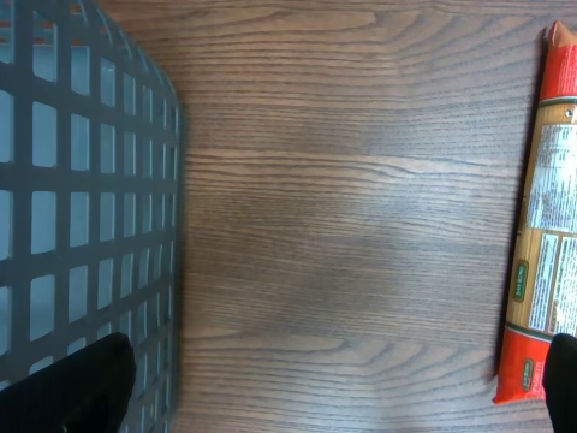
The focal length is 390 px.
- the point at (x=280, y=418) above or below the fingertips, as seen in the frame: below
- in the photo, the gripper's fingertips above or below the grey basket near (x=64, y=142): below
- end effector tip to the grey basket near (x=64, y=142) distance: 177 millimetres
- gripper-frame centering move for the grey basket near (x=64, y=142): 131 millimetres to the left and 22 millimetres up
